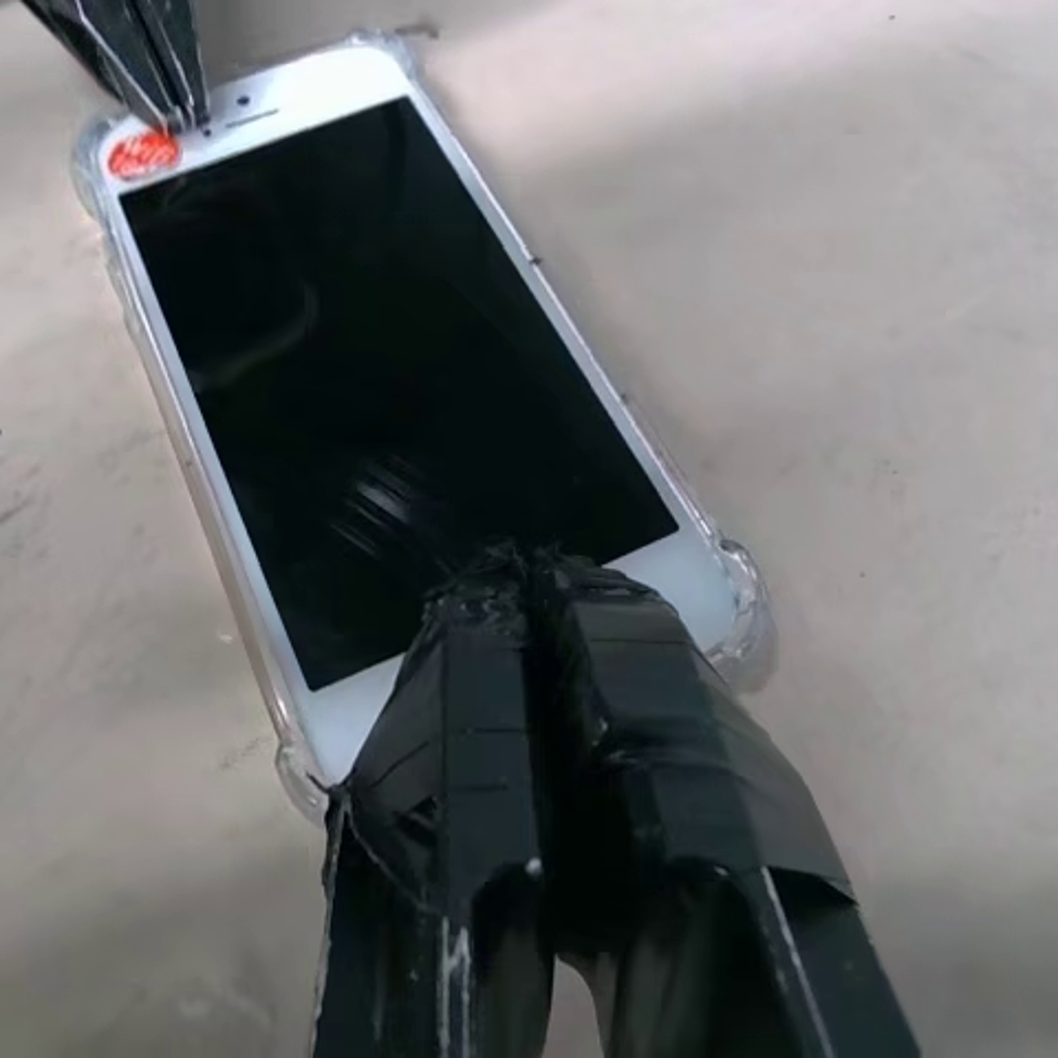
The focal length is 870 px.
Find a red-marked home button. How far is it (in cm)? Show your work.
Pixel: (144, 153)
Endpoints: (105, 164), (177, 143)
Apparent size = sqrt((177 - 105)^2 + (164 - 143)^2) = 75 px
Physical size ≈ 1.1 cm
Distance = focal length * physical size / apparent size = 870 * 1.1 / 75 = 12.8 cm
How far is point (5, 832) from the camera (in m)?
0.093
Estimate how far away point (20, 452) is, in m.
0.113
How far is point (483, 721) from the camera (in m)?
0.064
